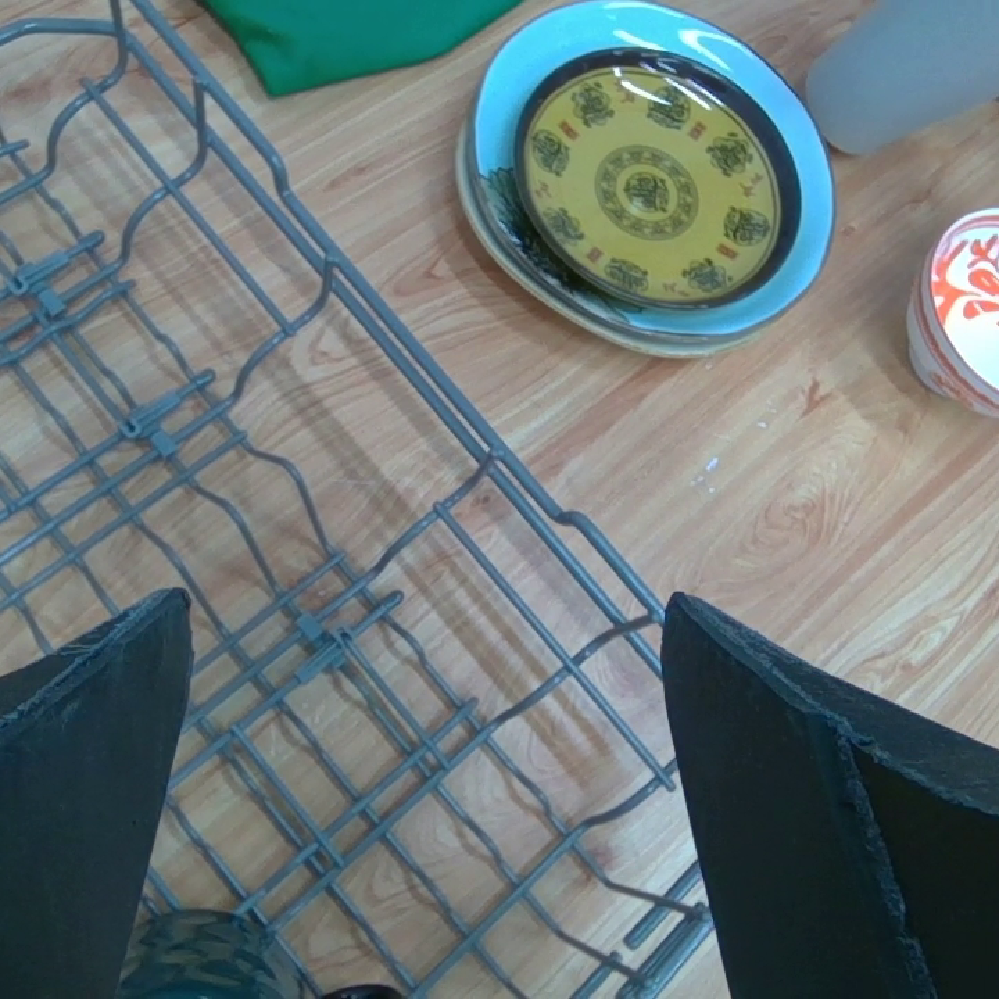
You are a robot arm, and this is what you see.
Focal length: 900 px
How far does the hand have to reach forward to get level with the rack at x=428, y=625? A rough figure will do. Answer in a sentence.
For the fingertips to be even with the rack at x=428, y=625, the arm must advance 14 centimetres.
